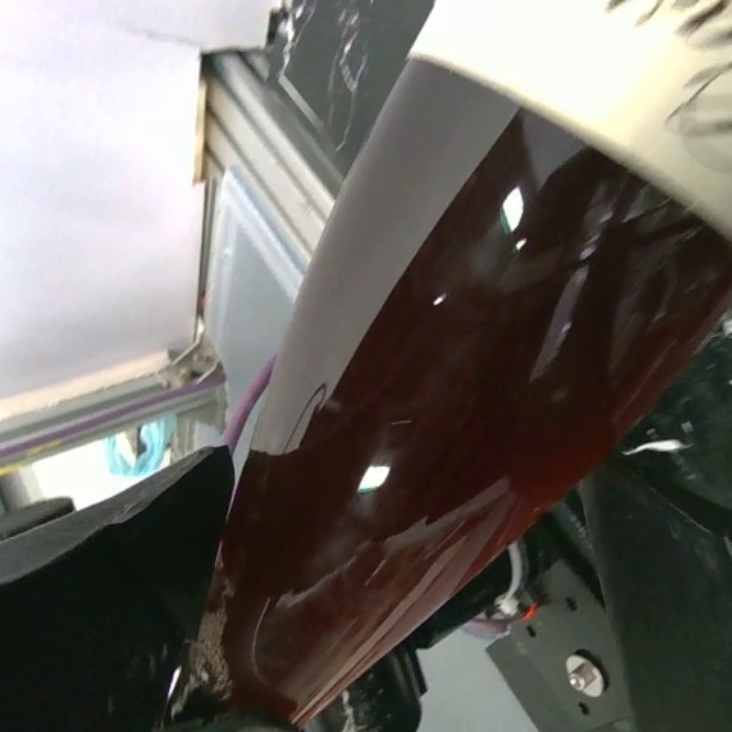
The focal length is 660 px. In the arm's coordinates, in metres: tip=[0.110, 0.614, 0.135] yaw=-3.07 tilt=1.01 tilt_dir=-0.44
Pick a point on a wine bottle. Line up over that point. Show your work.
Wine bottle: at (613, 141)
Going straight down, the gripper lands at: (689, 342)
Error right in the picture ~ 0.052 m (as if seen from straight overhead; perspective puts the point's pixel left of the landing spot)
Error up in the picture ~ 0.072 m
Picture right, in the arm's axes = (cos(yaw), sin(yaw)) = (cos(-3.07), sin(-3.07)) = (-0.997, -0.072)
Picture up, in the arm's axes = (-sin(yaw), cos(yaw)) = (0.072, -0.997)
Move = error right * picture right + error up * picture up = 0.052 * (-0.997, -0.072) + 0.072 * (0.072, -0.997) = (-0.047, -0.076) m
Goal = tip + move = (0.110, 0.614) + (-0.047, -0.076) = (0.063, 0.538) m
Distance to move = sqrt((-0.047)**2 + (-0.076)**2) = 0.089 m
Lined up before moving (within 0.02 m)? 0.089 >= 0.02, so no
